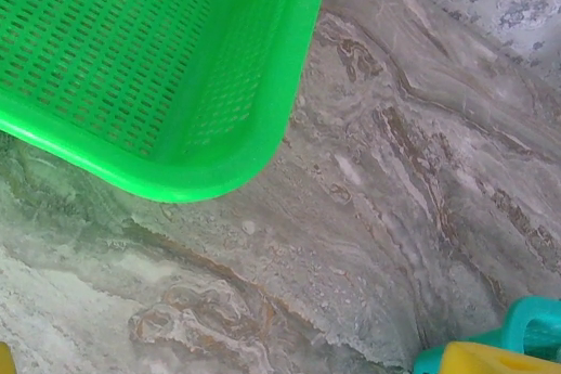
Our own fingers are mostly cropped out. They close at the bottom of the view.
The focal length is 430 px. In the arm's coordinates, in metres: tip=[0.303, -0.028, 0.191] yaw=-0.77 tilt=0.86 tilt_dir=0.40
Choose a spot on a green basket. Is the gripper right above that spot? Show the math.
Green basket: pixel (145, 64)
Going straight down, the gripper lands at: (98, 356)
Offset right in the picture ≈ 0.013 m
Offset up in the picture ≈ 0.196 m
Picture right, in the arm's axes = (cos(yaw), sin(yaw)) = (cos(-0.77), sin(-0.77)) = (0.718, -0.696)
Picture up, in the arm's axes = (-sin(yaw), cos(yaw)) = (0.696, 0.718)
Move = offset right · picture right + offset up · picture up = 0.013 · (0.718, -0.696) + 0.196 · (0.696, 0.718) = (0.146, 0.132) m
Target = tip + move = (0.303, -0.028) + (0.146, 0.132) = (0.449, 0.104) m
Distance to move = √(0.146² + 0.132²) = 0.197 m
Lined up (within 0.02 m)? 0.197 ≥ 0.02, so no
